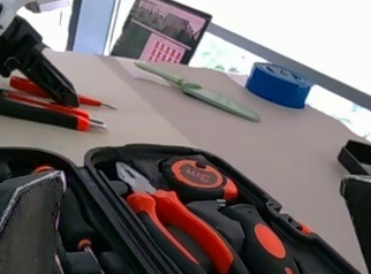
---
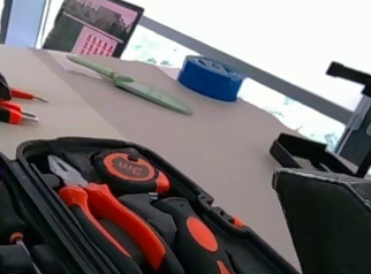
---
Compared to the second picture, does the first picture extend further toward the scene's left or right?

left

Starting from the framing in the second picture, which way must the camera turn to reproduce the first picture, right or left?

left

